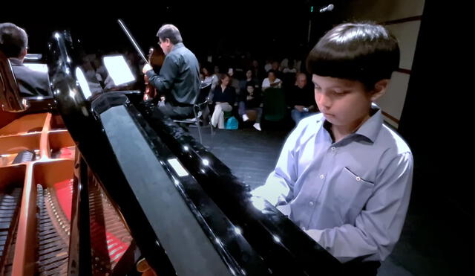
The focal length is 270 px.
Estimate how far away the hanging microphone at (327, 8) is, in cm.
396.5
